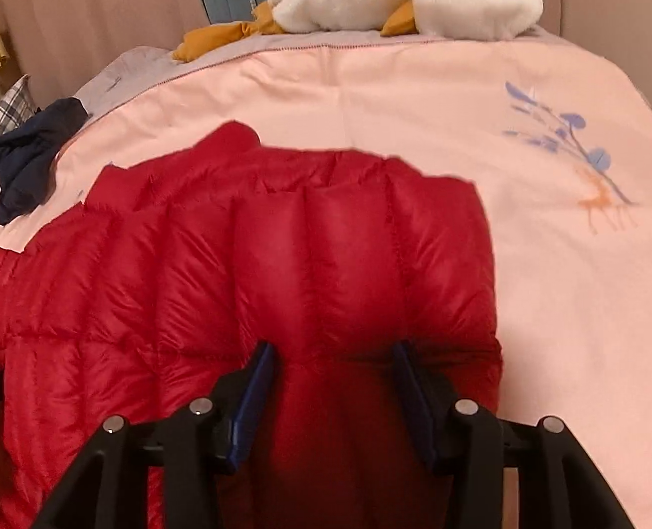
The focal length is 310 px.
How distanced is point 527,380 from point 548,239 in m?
0.09

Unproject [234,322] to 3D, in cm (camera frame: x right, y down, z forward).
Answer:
(-4.0, 2.5, 13.0)

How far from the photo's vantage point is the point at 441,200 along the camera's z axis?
0.13m

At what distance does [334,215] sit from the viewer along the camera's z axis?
0.14 m

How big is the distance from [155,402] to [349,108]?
309 mm

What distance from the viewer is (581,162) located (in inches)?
7.60

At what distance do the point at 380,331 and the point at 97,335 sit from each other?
14.8cm

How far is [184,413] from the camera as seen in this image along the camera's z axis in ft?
0.23

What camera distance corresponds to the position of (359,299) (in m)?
0.12

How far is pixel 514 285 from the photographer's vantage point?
138mm

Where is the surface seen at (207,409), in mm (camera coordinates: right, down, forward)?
(-32, 39, 73)

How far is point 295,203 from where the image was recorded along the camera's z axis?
146 millimetres

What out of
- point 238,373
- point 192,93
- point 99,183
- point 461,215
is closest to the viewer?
point 238,373

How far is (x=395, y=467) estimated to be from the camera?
0.276 ft

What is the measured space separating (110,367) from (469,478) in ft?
0.51

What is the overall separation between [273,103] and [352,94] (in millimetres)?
97

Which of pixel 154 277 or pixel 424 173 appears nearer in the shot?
pixel 154 277

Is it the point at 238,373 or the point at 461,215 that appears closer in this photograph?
the point at 238,373

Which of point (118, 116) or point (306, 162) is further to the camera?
point (118, 116)

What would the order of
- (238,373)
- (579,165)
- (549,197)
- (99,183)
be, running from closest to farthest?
(238,373) → (549,197) → (579,165) → (99,183)

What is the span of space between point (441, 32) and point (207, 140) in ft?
1.20

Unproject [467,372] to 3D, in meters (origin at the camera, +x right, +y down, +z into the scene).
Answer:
(0.052, 0.040, 0.100)

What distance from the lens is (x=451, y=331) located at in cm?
10.7
